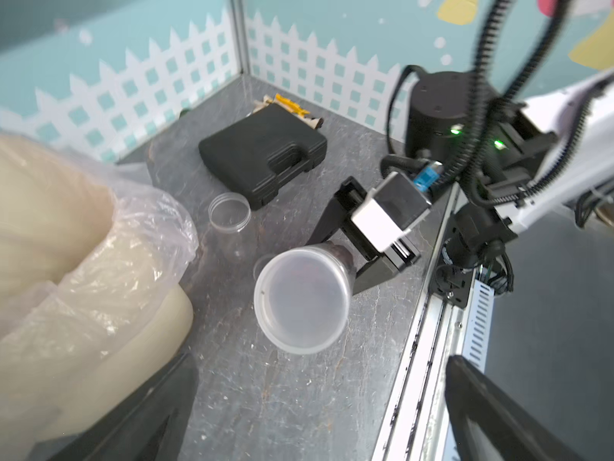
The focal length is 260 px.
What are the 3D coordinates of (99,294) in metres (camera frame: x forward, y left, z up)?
(0.201, 0.154, -0.045)

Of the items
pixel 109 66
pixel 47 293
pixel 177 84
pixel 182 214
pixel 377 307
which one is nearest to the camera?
pixel 47 293

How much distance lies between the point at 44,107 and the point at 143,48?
22.9cm

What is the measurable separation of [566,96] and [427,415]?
16.43 inches

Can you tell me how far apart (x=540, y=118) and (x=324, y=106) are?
25.68 inches

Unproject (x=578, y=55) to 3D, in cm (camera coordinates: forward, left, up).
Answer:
(44.2, -50.2, 30.3)

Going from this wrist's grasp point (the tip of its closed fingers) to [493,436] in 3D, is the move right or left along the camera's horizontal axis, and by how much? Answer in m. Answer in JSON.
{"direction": "right", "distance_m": 0.045}

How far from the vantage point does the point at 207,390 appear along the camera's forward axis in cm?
38.9

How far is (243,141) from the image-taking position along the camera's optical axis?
56.7cm

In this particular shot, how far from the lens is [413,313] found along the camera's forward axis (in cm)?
45.9

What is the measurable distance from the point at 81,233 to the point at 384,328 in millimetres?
465

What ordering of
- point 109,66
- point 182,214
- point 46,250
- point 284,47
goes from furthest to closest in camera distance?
1. point 284,47
2. point 109,66
3. point 46,250
4. point 182,214

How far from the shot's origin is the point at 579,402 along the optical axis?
1.295 ft

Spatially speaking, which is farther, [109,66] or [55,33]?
[109,66]

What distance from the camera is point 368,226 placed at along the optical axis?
0.564 ft

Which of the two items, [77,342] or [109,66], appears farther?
[109,66]

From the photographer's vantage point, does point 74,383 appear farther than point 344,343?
No

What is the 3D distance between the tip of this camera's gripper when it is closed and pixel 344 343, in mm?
360

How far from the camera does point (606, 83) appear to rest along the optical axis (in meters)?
0.233

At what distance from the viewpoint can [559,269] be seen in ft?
1.690

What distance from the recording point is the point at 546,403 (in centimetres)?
39.3

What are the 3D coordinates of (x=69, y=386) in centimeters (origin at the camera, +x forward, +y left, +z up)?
(20.3, 17.6, -10.8)

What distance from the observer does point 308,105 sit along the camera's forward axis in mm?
751

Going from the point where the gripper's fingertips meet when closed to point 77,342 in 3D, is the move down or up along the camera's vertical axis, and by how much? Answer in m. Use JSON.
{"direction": "down", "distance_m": 0.025}

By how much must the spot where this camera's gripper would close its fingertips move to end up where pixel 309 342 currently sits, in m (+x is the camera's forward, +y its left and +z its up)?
(0.045, 0.003, -0.009)

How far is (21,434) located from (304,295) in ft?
0.745

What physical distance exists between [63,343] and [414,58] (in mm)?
735
